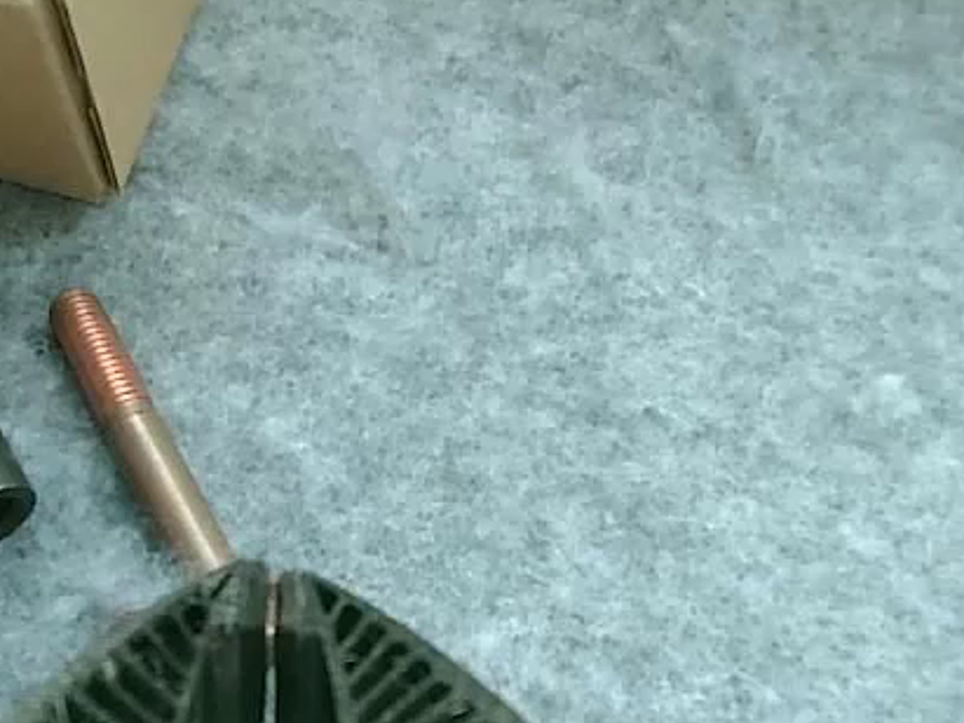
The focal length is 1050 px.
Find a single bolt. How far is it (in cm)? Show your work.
Location: (137, 426)
Edge pixels: (109, 447), (163, 418)
Apparent size = √((163 - 109)² + (447 - 418)²) = 61 px
Physical size ≈ 1.0 cm
Distance from the camera = focal length × physical size / apparent size = 1050 × 1.0 / 61 = 17.2 cm
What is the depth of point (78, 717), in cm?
9.8
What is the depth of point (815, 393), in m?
0.186
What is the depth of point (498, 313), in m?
0.192
